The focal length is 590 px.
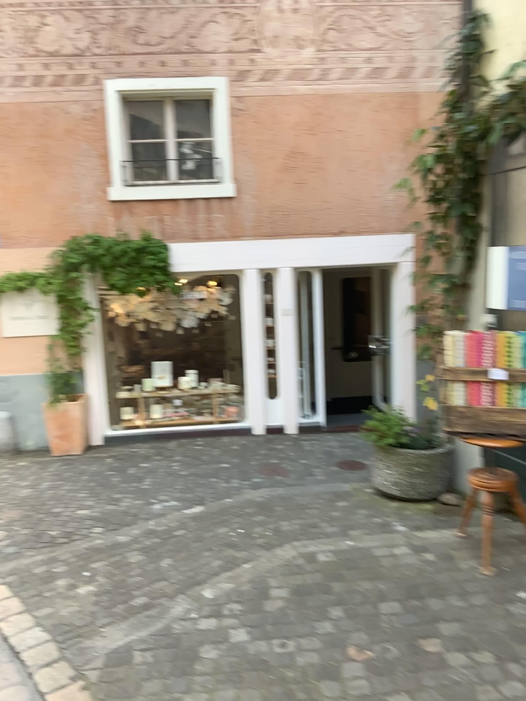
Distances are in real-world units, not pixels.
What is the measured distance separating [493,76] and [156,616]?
4042mm

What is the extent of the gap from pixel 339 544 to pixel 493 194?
2.62m

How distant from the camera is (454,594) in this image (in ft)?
9.22

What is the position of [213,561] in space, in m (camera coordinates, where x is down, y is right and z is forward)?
(1.25, -0.30, 3.45)

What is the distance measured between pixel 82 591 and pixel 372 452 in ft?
8.05

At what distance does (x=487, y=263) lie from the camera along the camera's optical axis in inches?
166

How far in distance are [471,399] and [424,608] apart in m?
1.04

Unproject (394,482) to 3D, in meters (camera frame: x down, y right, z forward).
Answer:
(1.04, 1.02, 4.57)

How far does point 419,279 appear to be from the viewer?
493cm

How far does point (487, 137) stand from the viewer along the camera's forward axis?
4.12m

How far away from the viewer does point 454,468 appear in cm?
442

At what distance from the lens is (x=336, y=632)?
2.58 metres

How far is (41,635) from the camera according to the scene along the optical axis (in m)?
2.77

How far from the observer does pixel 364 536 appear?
365 cm

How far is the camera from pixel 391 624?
262cm

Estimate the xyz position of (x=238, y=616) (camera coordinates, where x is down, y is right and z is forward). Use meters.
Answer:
(1.26, -0.12, 2.75)

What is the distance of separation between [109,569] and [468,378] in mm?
2331
